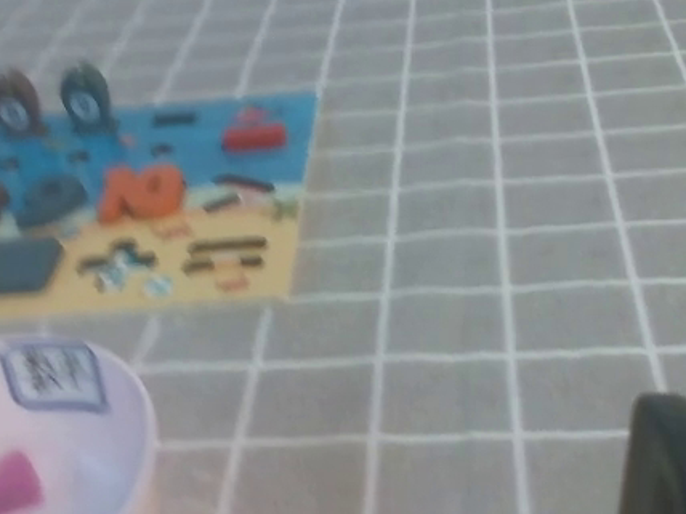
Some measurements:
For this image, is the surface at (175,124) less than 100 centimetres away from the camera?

yes

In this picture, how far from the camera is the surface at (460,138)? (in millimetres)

486 millimetres

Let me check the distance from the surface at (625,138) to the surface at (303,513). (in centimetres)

25.4 centimetres

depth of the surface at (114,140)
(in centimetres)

52.9 centimetres

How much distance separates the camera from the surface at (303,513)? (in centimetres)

31.0 centimetres

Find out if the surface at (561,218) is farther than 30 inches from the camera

no

